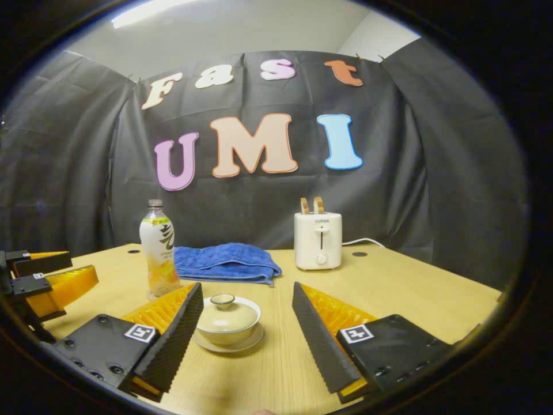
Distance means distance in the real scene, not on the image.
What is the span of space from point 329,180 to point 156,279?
723mm

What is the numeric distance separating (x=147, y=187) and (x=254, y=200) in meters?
0.59

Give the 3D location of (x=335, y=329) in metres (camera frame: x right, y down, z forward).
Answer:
(0.034, 0.072, 0.074)

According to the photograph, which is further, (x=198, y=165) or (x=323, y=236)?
(x=198, y=165)

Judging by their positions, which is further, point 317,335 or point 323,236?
point 323,236

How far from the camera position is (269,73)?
73.7 cm

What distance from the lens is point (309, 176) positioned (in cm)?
76.5

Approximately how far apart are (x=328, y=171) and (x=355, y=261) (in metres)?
0.43

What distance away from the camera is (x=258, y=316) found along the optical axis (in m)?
0.18

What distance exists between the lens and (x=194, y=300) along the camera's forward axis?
0.352 ft

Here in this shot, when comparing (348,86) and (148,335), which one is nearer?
(148,335)

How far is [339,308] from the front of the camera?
0.316 feet

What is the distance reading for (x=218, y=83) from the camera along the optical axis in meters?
0.74

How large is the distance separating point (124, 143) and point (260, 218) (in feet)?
3.09

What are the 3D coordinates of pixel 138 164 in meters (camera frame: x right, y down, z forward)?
(-0.743, -0.277, 0.772)

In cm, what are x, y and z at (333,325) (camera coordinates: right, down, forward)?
(3.4, 7.2, 7.8)

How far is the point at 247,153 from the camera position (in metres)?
0.75

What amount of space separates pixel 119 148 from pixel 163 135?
31.7cm

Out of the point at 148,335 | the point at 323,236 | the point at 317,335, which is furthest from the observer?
the point at 323,236

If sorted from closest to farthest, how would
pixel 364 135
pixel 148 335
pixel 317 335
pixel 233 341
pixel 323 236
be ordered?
pixel 148 335 → pixel 317 335 → pixel 233 341 → pixel 323 236 → pixel 364 135

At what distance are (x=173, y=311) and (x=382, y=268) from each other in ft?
1.77

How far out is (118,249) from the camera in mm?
592

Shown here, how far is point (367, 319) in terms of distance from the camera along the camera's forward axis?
7.8 centimetres
